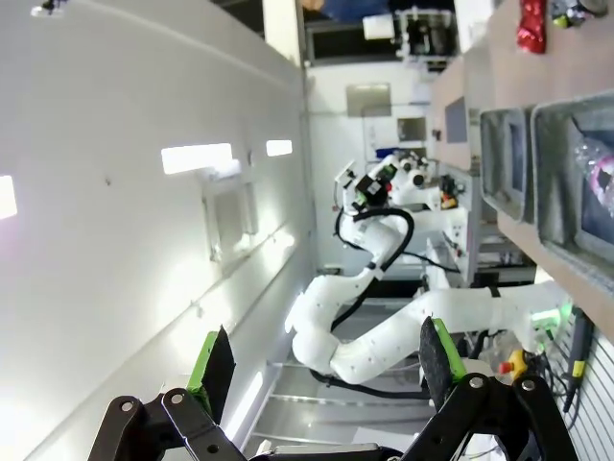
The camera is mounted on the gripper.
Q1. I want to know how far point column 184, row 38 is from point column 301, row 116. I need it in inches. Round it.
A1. 142 inches

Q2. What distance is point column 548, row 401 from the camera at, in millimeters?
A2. Depth: 79 millimeters.

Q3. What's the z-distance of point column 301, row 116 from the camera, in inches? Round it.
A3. Point column 301, row 116 sits about 230 inches away.

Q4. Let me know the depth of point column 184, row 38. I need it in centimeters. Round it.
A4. Looks like 241 centimeters.

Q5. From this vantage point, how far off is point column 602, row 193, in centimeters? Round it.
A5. Roughly 32 centimeters from the viewpoint.

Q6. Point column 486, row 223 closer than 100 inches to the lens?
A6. yes

